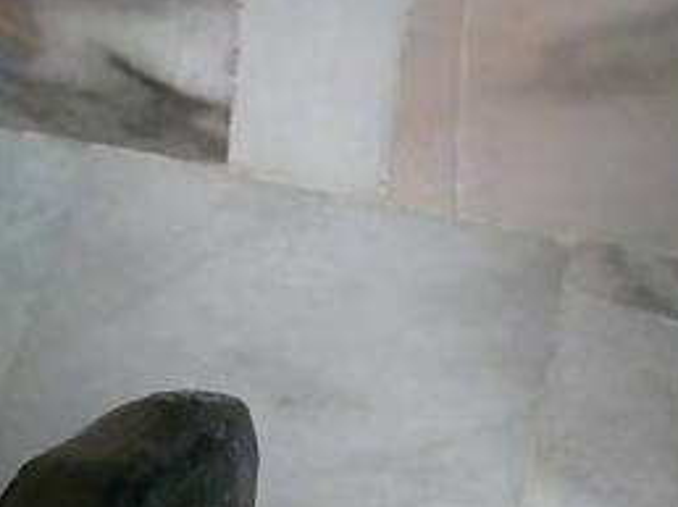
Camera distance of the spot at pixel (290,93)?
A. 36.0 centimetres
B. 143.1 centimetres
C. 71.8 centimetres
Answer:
C
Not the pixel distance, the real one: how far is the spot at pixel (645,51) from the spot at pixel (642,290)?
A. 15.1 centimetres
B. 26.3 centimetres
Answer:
A
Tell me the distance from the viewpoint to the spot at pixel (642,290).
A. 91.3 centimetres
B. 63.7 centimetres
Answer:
B
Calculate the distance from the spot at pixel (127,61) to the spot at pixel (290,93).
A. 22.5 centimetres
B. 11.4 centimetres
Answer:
B
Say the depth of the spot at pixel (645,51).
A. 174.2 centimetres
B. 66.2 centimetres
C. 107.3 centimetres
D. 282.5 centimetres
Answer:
B
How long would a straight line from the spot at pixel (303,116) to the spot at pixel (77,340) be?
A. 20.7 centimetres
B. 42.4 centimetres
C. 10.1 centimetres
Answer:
A
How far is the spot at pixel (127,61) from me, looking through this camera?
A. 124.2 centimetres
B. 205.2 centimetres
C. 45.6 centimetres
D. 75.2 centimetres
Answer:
D
